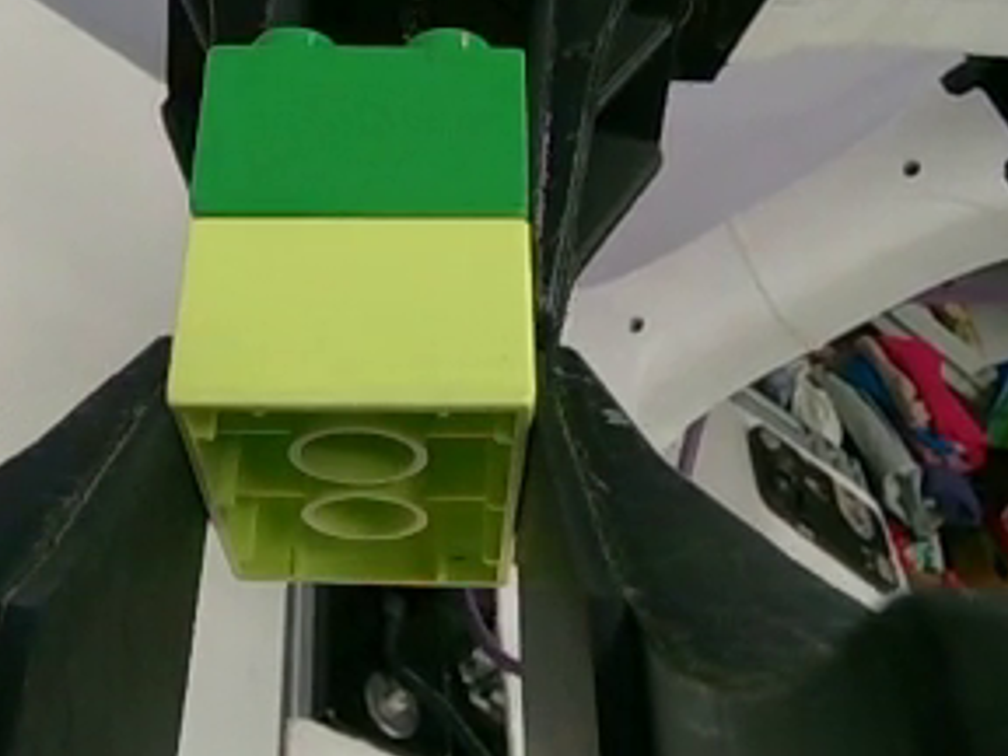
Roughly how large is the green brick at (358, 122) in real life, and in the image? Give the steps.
Physical span ≈ 3.1 cm
Edge pixels: (201, 121), (523, 125)
Span in the image = √((523 − 201)² + (125 − 121)²) = 322 px
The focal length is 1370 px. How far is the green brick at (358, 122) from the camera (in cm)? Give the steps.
Distance = focal length × physical span ÷ span in the image = 1370 × 3.1 ÷ 322 = 13.2 cm
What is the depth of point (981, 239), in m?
0.497
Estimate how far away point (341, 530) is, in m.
0.135
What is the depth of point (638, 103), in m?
0.227
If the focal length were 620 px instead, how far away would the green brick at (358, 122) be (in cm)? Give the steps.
Distance = focal length × physical span ÷ span in the image = 620 × 3.1 ÷ 322 = 6.0 cm
